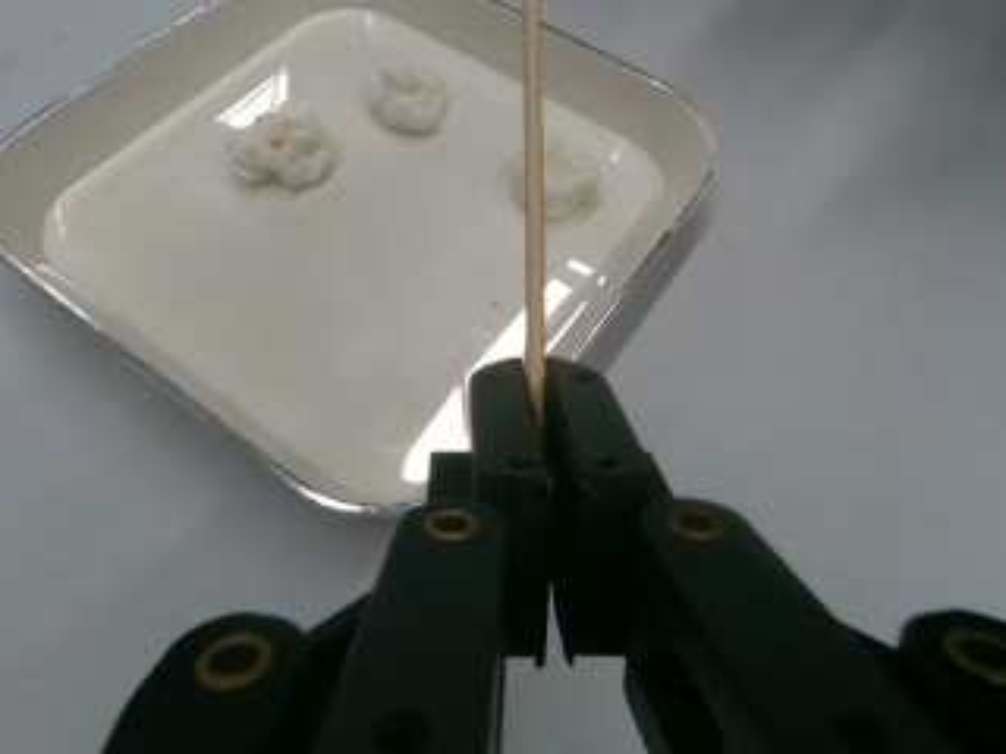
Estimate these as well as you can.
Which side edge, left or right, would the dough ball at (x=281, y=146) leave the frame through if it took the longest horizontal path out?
Right.
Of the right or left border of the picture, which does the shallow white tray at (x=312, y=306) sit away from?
Right.
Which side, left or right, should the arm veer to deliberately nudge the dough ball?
Left.
